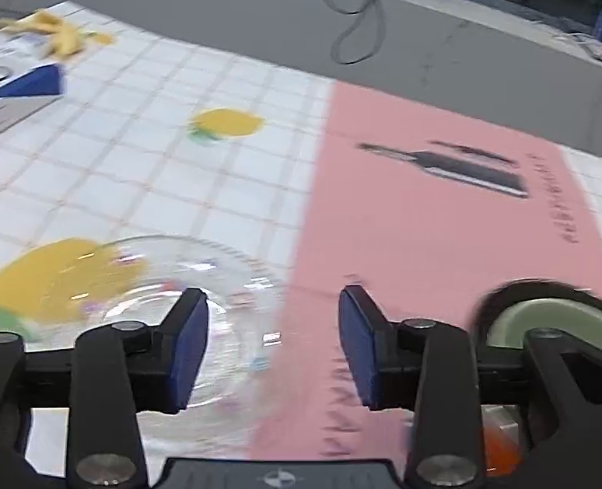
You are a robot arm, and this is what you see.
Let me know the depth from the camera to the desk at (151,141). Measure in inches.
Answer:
18.2 in
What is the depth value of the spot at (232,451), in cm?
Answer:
27.3 cm
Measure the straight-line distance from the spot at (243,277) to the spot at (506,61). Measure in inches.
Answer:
53.9 in
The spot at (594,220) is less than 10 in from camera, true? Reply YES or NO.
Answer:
NO
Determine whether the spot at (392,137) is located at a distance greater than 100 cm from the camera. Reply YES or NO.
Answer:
NO
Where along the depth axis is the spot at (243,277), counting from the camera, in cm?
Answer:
36.9 cm
